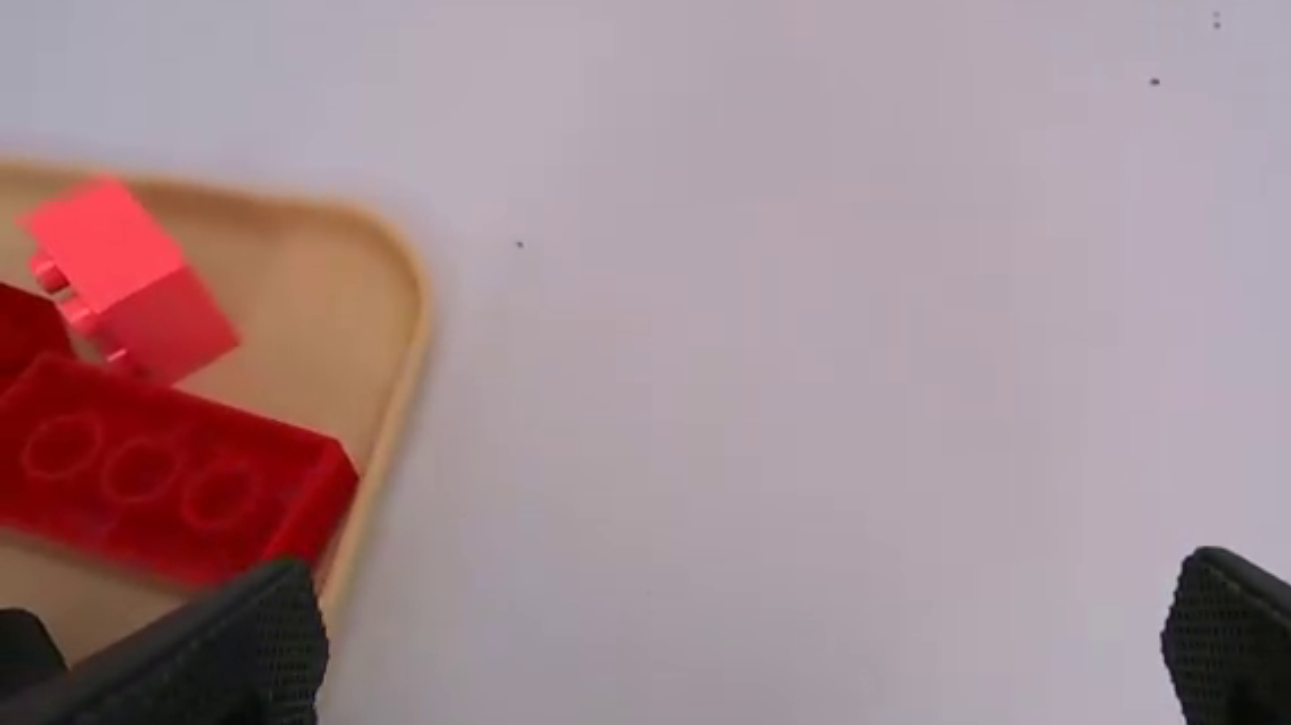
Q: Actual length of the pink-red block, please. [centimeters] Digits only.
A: 4.6
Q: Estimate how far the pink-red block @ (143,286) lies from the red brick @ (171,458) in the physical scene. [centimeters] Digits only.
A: 3.8
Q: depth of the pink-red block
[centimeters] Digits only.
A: 18.0
